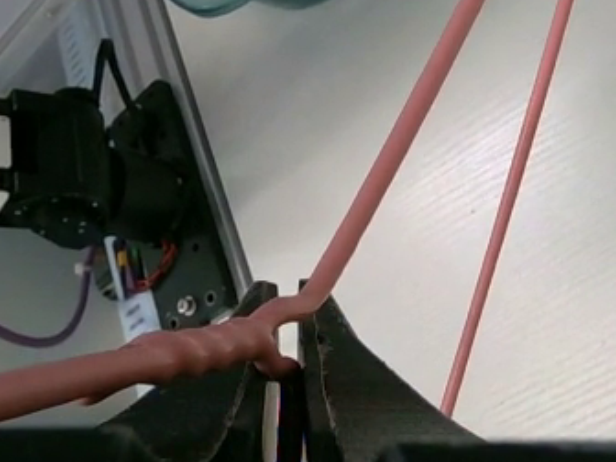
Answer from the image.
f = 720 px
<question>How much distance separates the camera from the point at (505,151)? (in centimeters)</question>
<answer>38.4</answer>
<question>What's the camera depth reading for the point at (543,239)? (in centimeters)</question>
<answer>36.4</answer>
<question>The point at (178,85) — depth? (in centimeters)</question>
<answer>56.1</answer>
